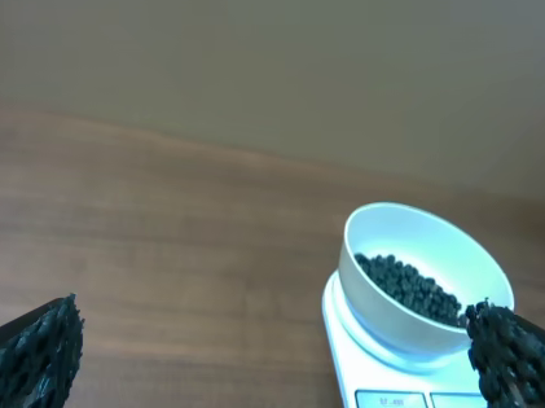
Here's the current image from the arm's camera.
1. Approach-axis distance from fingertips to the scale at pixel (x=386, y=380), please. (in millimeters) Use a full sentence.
Projected onto the approach axis, the distance from the fingertips to the scale at pixel (x=386, y=380) comes to 179 millimeters.
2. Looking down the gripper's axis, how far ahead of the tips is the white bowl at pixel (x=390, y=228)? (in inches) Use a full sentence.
The approach depth from the fingertips to the white bowl at pixel (x=390, y=228) is about 12.7 inches.
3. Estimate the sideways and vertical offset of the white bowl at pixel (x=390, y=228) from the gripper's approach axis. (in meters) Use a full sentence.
To line the gripper up with the white bowl at pixel (x=390, y=228) in its own frame, it should move 0.115 meters to the right and 0.186 meters down.
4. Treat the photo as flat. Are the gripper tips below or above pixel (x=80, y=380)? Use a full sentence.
The gripper tips appear above pixel (x=80, y=380) in the photo.
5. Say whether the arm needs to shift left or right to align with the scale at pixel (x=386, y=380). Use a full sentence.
To center on the scale at pixel (x=386, y=380), the arm must translate right.
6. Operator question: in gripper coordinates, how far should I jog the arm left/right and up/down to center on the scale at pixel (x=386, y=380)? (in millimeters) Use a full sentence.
In the gripper's frame, pointing the fingers straight at the scale at pixel (x=386, y=380) calls for a shift of 88 millimeters to the right and 249 millimeters down.
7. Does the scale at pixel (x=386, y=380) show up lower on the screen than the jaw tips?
Yes.
